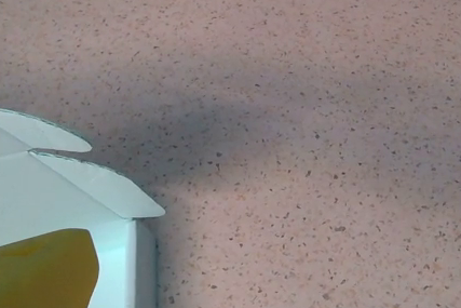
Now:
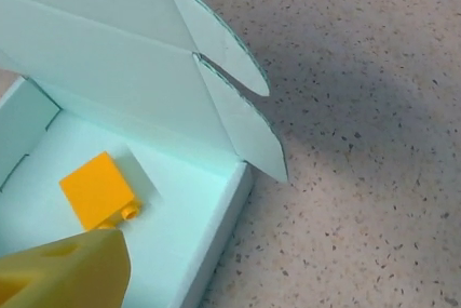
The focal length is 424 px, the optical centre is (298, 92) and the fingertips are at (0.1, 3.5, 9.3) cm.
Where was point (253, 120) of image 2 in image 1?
[103, 175]
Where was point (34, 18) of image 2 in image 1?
out of view
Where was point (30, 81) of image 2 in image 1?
out of view
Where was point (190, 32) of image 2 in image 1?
[15, 136]
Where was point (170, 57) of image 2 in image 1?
[13, 164]
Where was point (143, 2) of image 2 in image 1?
out of view
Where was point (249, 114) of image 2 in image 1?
[97, 171]
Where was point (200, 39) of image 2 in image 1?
[25, 137]
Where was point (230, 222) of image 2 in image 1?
[148, 276]
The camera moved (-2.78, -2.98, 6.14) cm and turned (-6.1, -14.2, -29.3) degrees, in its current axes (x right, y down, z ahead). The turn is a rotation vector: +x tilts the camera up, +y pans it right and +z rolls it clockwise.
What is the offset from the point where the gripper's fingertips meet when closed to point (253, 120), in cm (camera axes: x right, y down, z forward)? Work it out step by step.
Match in image 1: (103, 175)
Lens distortion: small
With the camera's turn undone = (103, 175) rotated by (6.1, 14.2, 29.3) degrees = (213, 54)
Shift in y = 54 - 120 = -66 px
Pixels from centre = 54 - 92 = -38 px
Depth = (focal length * move down - pixels from centre * move ahead) / shift = (424 * (-2.98) - (-38) * 6.14) / (-66) = (-1263.52 - (-233.32)) / (-66) = -1030.2 / (-66) = 15.6 cm
Right of the camera = (x - centre x) * depth / focal length = (253 - 298) * 15.6 / 424 = -1.7 cm
Down from the camera = (y - centre y) * depth / focal length = (120 - 92) * 15.6 / 424 = 1.0 cm
Offset = (right, down, depth) - fingertips = (-1.7, 1.0, 15.6) - (0.1, 3.5, 9.3) = (-1.8, -2.5, 6.3) cm
Between the fingers? no
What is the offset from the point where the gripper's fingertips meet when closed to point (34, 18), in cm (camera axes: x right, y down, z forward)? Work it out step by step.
Match in image 1: out of view, so can't triangulate
Depth by eye: about 16.8 cm
Right of the camera: about -10.6 cm
Down from the camera: about -3.0 cm
Offset = (right, down, depth) - fingertips = (-10.6, -3.0, 16.8) - (0.1, 3.5, 9.3) = (-10.7, -6.5, 7.5) cm
Between the fingers? no
